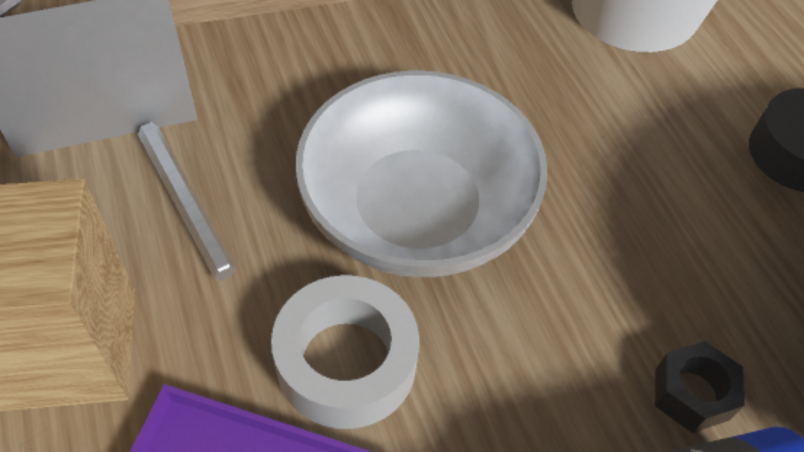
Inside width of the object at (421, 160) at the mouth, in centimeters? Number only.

9.1

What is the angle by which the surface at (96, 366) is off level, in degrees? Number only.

90

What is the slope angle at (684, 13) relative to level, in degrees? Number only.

81

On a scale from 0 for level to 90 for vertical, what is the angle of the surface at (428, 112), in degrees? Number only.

42

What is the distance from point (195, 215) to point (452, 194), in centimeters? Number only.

10.4

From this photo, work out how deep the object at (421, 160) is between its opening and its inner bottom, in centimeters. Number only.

2.3

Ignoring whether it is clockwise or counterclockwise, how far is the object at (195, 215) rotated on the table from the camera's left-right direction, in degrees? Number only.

60

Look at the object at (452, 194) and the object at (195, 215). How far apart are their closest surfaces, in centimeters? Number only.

3.5

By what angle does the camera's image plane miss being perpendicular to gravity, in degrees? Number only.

35

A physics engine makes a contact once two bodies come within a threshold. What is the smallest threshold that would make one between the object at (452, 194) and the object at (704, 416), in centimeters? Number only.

6.5

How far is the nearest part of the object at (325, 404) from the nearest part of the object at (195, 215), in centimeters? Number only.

3.2

